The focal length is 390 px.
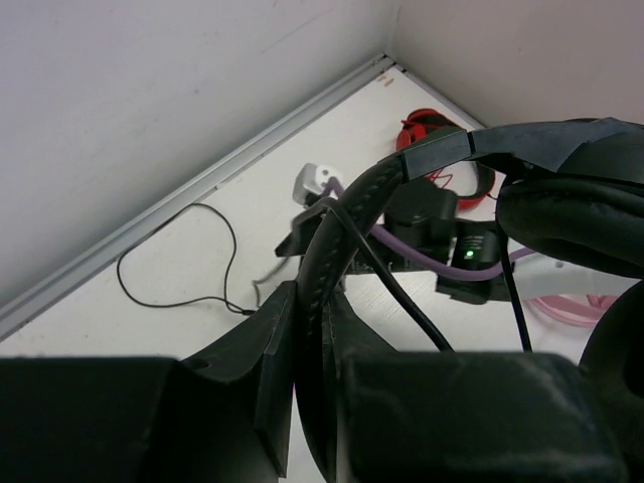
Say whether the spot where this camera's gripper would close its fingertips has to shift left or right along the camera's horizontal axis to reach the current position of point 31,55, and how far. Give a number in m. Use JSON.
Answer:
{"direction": "left", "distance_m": 0.308}

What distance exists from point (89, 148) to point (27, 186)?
0.09 meters

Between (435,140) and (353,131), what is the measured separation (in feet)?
2.25

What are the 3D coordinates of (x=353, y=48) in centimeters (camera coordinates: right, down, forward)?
(6.2, -42.2, 83.3)

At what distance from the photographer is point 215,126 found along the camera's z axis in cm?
69.3

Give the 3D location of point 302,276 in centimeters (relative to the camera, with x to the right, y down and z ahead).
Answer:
(-0.7, 0.9, 12.3)

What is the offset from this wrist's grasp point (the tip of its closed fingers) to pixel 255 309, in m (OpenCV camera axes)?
(-0.103, 0.081, 0.467)

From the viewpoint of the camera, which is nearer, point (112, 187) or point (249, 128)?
point (112, 187)

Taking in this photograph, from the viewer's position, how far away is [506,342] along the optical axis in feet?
2.06

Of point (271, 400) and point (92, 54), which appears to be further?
point (92, 54)

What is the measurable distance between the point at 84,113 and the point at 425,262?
46.3 cm

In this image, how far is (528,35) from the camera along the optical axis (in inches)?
27.37

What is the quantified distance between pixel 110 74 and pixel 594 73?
754 millimetres

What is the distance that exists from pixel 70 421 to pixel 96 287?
670 millimetres

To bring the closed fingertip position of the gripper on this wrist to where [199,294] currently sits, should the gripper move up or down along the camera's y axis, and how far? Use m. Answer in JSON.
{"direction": "down", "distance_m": 0.058}

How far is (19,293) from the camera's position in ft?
2.00

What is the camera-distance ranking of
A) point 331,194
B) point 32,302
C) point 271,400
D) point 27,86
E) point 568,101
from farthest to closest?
point 568,101 > point 32,302 > point 27,86 > point 331,194 > point 271,400

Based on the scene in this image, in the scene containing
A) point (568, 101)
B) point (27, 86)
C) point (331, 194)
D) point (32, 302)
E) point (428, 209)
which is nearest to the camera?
point (428, 209)

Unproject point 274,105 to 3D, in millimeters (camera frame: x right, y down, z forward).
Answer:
(-99, -278, 770)

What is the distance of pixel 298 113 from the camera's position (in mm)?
805

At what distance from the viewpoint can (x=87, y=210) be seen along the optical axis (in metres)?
0.61

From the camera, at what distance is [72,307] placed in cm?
59.2

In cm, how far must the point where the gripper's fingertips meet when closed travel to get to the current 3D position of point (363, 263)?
28.4

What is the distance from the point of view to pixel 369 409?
0.107ft

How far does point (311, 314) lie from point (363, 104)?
2.540 ft

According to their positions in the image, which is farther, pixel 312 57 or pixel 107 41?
pixel 312 57

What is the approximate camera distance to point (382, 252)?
1.368 feet
